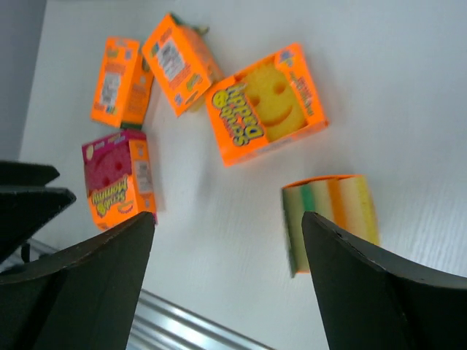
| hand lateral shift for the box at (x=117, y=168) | left: 17.2 cm |
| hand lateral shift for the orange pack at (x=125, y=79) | left: 15.6 cm |
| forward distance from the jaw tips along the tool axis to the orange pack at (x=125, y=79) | 30.5 cm |
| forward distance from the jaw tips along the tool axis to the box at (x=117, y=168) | 21.2 cm |
